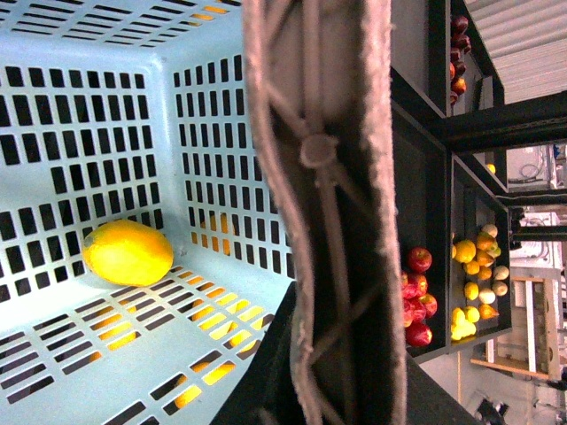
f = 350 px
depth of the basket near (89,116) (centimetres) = 28.4
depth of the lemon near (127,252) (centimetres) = 28.6
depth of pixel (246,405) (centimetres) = 6.5
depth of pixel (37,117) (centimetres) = 25.8
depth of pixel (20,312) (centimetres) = 27.3
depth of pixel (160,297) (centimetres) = 30.5
